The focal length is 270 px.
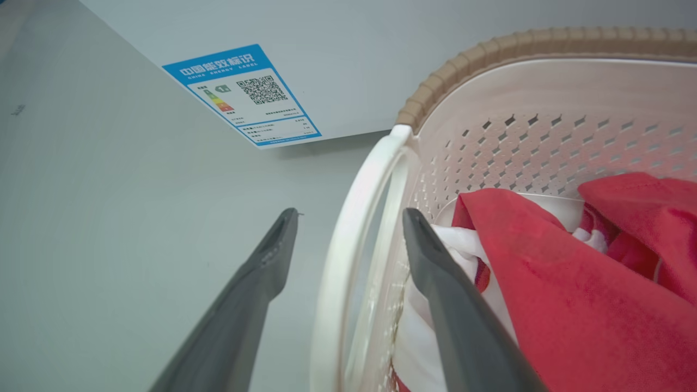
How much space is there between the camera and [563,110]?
0.14 meters

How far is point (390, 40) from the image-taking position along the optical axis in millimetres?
150

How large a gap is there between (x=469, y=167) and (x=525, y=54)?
81 millimetres

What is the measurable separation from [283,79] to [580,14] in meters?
0.17

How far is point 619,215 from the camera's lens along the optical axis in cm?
15.0

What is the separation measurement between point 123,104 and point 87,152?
8.8cm

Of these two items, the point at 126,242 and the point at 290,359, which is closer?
the point at 290,359

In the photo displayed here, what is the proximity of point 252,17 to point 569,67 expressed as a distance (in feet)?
0.52

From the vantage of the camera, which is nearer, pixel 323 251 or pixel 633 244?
pixel 633 244

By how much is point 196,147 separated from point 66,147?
25.1 centimetres

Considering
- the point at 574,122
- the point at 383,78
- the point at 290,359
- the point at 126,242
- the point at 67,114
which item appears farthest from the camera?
the point at 67,114

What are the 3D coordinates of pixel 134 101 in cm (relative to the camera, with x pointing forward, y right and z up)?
(37.7, -31.6, 15.5)

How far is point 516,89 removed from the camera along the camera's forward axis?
13.6 cm

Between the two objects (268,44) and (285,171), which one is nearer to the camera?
(268,44)

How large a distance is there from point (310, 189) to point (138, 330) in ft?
0.81

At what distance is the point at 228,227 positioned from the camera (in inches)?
11.58

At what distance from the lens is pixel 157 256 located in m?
0.30

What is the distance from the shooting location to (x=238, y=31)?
0.14 metres

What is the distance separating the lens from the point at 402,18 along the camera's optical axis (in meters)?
0.14

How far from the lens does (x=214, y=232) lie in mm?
296

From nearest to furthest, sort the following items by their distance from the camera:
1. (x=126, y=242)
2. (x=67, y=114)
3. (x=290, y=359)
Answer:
(x=290, y=359) < (x=126, y=242) < (x=67, y=114)

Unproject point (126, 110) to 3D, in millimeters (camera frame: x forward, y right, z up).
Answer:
(376, -326, 142)

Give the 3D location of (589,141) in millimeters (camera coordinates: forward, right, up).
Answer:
(152, 144, 39)
